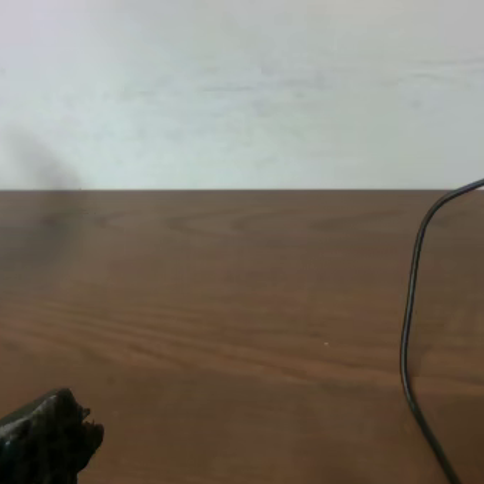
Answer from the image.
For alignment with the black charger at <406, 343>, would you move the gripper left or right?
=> right
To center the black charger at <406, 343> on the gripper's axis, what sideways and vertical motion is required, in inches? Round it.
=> right: 3 / down: 5
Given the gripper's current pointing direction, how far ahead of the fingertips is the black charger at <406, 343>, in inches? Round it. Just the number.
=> 8
